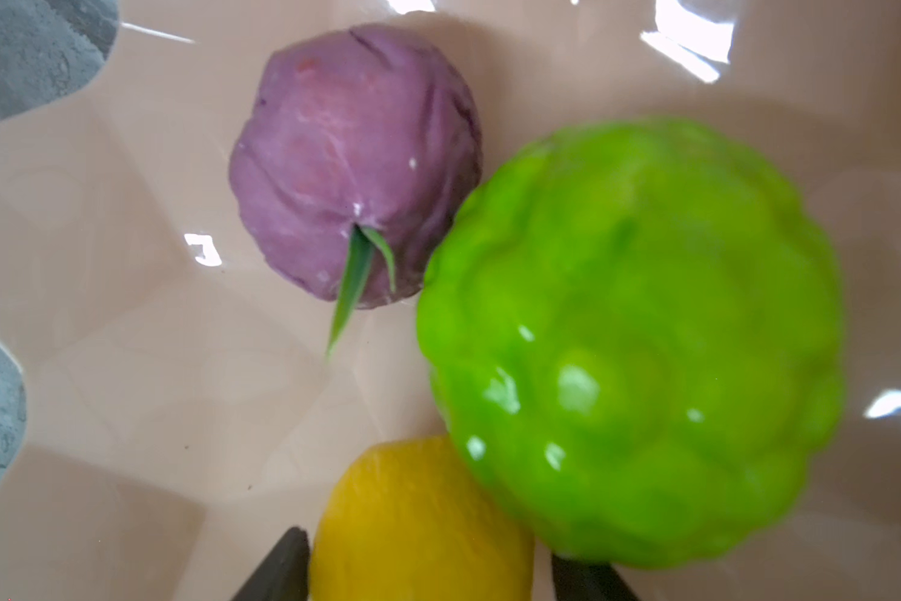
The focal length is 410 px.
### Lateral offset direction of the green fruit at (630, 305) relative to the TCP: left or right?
For the green fruit at (630, 305), it's right.

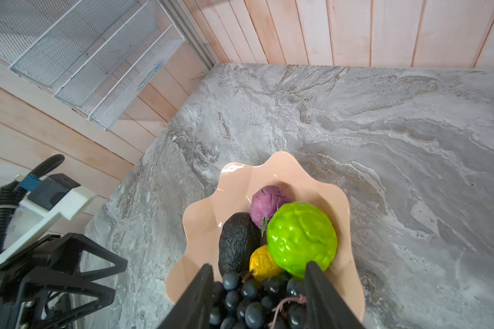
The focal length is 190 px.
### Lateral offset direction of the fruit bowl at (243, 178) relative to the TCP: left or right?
For the fruit bowl at (243, 178), it's left.

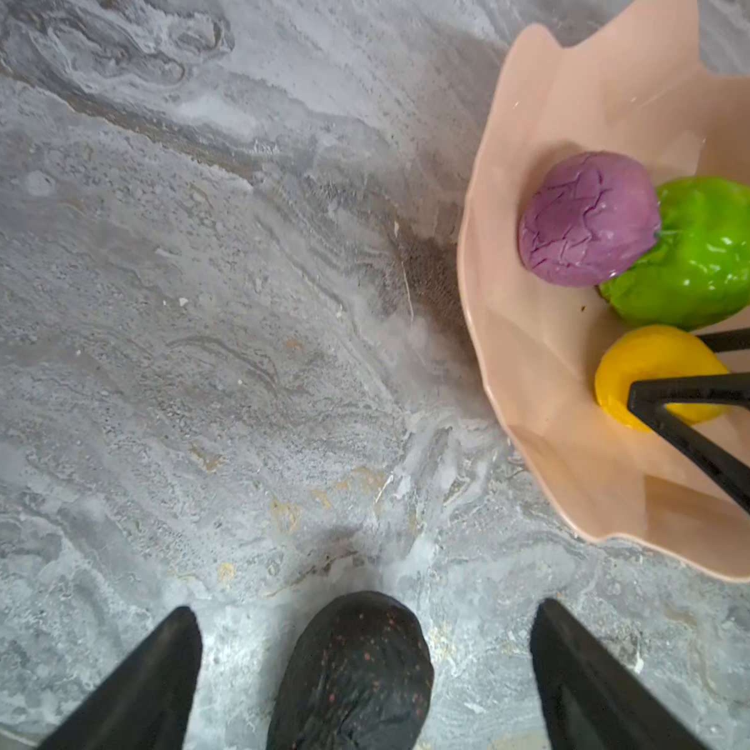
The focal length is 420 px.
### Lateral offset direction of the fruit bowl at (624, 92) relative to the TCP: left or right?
For the fruit bowl at (624, 92), it's right.

